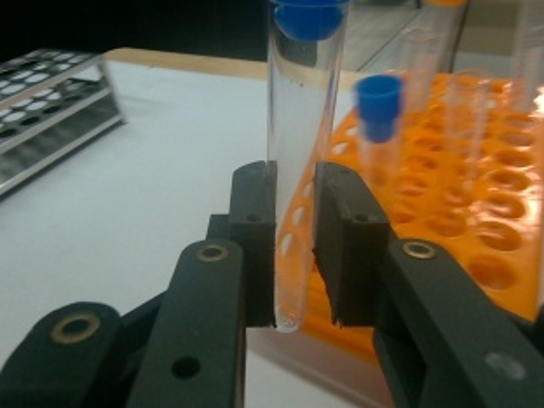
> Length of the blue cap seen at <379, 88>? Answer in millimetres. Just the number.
23
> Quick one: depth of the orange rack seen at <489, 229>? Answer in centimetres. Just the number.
17.6
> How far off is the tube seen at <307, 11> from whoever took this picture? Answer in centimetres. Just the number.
6.3
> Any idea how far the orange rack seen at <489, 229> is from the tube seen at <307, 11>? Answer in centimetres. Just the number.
15.7
